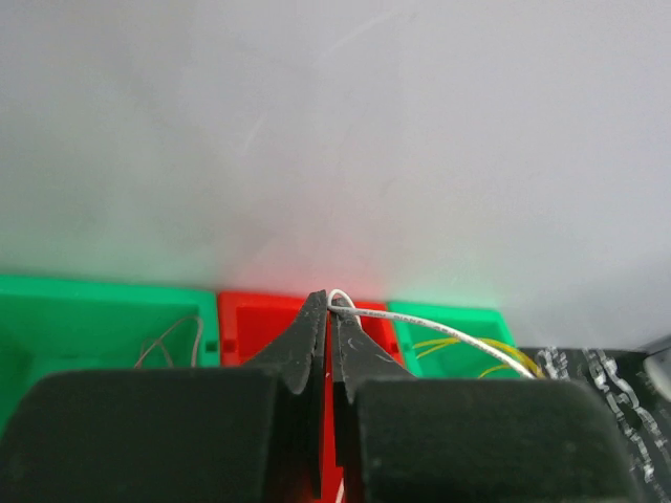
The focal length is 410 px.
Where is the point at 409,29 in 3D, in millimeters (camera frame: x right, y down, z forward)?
(24, -75, 135)

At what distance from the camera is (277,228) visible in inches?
8.17

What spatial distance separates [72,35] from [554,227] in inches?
10.35

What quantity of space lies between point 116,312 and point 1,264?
0.182ft

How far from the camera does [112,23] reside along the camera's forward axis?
0.117 metres

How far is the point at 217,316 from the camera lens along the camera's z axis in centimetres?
23.0

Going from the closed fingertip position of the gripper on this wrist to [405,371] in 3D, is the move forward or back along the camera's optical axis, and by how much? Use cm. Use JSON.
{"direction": "back", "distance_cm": 6.7}

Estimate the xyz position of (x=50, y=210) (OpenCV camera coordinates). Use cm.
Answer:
(-12.1, -1.9, 17.0)

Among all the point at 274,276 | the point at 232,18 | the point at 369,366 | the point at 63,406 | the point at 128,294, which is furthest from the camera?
the point at 274,276

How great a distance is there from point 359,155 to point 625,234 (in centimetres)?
22.5

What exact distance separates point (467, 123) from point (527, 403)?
16.2cm

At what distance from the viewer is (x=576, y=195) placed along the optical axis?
9.24 inches

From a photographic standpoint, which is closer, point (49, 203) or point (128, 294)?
point (49, 203)

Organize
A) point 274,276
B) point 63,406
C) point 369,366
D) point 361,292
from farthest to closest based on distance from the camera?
point 361,292 > point 274,276 > point 369,366 > point 63,406

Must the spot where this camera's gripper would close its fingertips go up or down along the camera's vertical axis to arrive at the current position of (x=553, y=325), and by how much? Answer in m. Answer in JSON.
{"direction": "down", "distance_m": 0.053}

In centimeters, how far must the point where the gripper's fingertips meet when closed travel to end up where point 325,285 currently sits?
11.3

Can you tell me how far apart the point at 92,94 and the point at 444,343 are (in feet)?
0.978

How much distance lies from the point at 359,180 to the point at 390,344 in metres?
0.108

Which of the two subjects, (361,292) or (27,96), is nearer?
(27,96)

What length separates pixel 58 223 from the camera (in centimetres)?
17.7

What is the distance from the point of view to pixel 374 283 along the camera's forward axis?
0.898 ft

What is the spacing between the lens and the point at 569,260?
30.4 cm

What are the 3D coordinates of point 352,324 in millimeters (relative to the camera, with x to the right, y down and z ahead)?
(4, 19, 114)

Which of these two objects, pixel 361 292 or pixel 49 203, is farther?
pixel 361 292

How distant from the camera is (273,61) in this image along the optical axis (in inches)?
5.32

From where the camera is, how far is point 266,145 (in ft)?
0.535

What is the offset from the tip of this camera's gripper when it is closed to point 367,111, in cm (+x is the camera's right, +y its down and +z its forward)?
(1.4, -7.5, 1.0)
